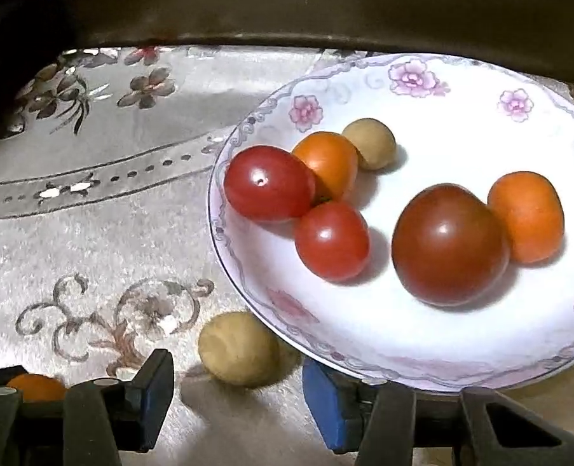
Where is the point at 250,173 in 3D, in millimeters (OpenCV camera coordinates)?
(-13, -22, 172)

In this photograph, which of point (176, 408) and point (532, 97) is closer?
point (176, 408)

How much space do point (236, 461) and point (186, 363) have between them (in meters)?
0.044

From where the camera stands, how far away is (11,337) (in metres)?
0.183

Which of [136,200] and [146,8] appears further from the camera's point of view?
[146,8]

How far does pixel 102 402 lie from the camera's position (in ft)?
0.266

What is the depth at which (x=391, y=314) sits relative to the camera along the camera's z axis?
0.554ft

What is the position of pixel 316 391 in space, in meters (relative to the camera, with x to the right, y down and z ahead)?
(0.008, 0.040, 0.116)

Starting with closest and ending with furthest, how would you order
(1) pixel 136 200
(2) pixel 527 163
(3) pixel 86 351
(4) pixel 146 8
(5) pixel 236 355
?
(5) pixel 236 355 < (3) pixel 86 351 < (2) pixel 527 163 < (1) pixel 136 200 < (4) pixel 146 8

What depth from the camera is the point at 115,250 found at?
0.212 metres

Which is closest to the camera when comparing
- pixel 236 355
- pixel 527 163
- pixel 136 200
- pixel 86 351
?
pixel 236 355

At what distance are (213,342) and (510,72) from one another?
19.2 cm

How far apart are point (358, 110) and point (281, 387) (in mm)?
144

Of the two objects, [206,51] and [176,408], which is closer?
[176,408]

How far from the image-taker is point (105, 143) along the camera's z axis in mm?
266

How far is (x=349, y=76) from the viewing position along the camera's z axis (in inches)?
9.15

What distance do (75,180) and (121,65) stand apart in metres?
0.117

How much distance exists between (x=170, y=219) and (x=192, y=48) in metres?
0.155

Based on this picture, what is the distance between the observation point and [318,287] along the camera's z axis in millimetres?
176

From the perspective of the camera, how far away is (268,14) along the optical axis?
0.285m

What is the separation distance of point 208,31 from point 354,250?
217 millimetres

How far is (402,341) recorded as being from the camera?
0.524 feet

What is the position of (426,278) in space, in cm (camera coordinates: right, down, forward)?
(4.6, 1.5, 15.0)
